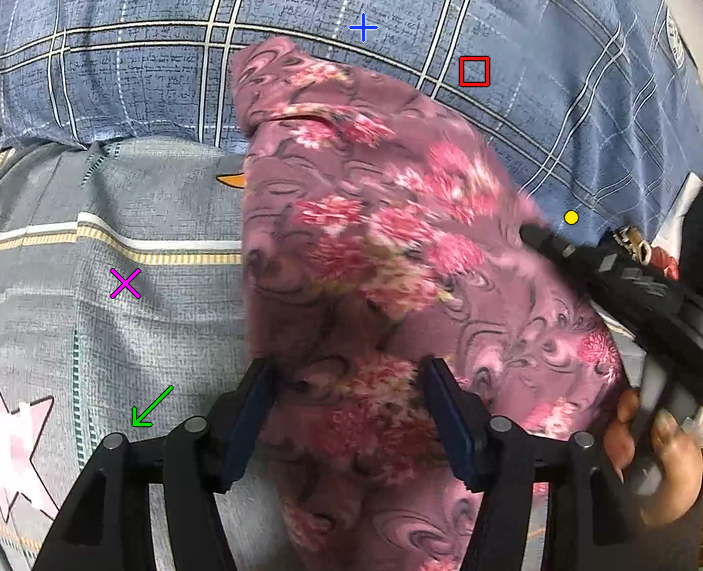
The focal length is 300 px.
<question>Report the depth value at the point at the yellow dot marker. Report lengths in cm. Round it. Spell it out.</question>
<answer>twenty-nine centimetres</answer>
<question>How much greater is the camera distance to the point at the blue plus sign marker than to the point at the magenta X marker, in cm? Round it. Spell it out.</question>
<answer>three centimetres</answer>
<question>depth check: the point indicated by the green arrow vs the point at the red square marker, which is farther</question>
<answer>the point at the red square marker</answer>
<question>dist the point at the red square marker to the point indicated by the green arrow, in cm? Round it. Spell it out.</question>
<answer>twenty-nine centimetres</answer>
